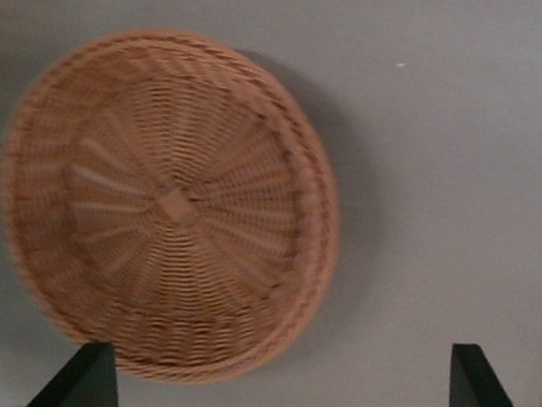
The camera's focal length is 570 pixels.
<question>If I'm looking through this camera, how far away is the spot at pixel [138, 131]?
A) 896 mm
B) 501 mm</question>
<answer>B)</answer>
<question>At what distance from the camera does the spot at pixel [416, 235] appear?
A) 244 mm
B) 470 mm
C) 907 mm
D) 127 mm</question>
<answer>B)</answer>
<question>does the spot at pixel [401, 275] exceed 300 mm in distance from the camera
A) No
B) Yes</question>
<answer>B)</answer>
<question>Could you check if the spot at pixel [193, 166] is closer to the camera than 1000 mm?
A) No
B) Yes</question>
<answer>B)</answer>
<question>Depth reading at the spot at pixel [406, 290]?
A) 254 mm
B) 484 mm
C) 923 mm
D) 1759 mm</question>
<answer>B)</answer>
<question>please estimate depth for the spot at pixel [107, 87]
A) 694 mm
B) 249 mm
C) 351 mm
D) 493 mm</question>
<answer>D)</answer>
<question>depth from camera for the spot at pixel [84, 275]
A) 1189 mm
B) 541 mm</question>
<answer>B)</answer>
